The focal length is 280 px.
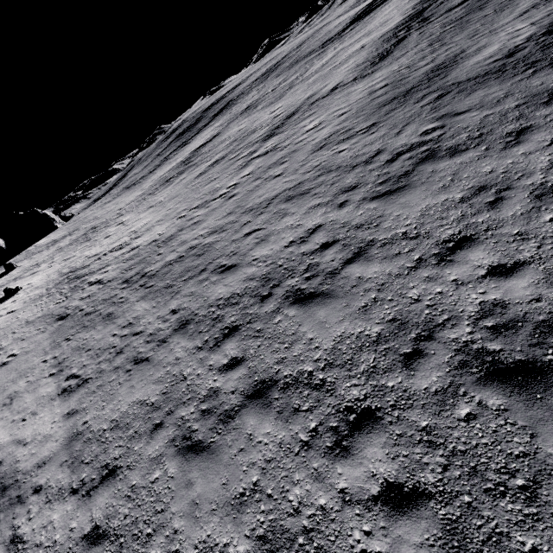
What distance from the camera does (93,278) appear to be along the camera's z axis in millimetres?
17375

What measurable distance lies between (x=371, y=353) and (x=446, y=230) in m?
3.40

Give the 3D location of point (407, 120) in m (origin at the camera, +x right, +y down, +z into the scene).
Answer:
(5.10, -6.08, 10.77)

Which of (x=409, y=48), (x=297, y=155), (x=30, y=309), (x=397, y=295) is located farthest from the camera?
(x=30, y=309)

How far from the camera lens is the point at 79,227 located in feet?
159

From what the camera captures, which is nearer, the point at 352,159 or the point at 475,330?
the point at 475,330

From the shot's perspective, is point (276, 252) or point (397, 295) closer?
point (397, 295)

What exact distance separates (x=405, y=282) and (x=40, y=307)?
2172 cm

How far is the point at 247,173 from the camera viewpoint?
1747cm

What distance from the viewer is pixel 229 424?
5652 mm

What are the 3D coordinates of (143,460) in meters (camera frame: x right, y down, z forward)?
(-2.93, 4.03, 6.07)

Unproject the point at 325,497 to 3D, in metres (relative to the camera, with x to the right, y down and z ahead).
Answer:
(0.72, 3.25, 4.07)

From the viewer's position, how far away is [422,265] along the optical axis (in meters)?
5.92

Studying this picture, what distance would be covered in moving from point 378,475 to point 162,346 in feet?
22.6

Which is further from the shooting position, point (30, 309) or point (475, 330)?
point (30, 309)

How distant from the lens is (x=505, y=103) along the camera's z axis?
830cm

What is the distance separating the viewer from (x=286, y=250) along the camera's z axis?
894cm

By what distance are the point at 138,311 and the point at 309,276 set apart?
7.52 meters

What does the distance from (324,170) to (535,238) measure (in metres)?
8.01

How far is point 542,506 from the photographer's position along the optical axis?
3055 millimetres

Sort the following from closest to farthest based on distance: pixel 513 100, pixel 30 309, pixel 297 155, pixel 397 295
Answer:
pixel 397 295, pixel 513 100, pixel 297 155, pixel 30 309

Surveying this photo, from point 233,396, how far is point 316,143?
43.0 ft

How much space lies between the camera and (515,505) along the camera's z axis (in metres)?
3.15
